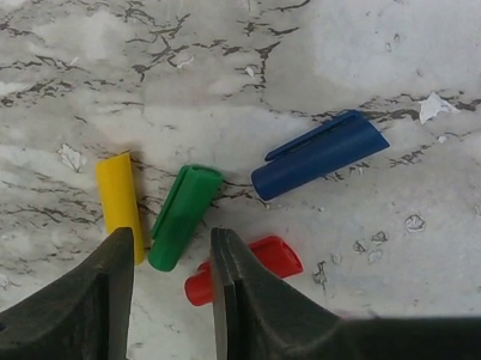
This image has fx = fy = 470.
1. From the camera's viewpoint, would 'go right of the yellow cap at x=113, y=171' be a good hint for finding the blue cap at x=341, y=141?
yes
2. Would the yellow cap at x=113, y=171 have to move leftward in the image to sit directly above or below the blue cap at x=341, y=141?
no
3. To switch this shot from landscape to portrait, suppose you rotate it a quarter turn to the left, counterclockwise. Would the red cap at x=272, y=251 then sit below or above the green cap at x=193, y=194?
above
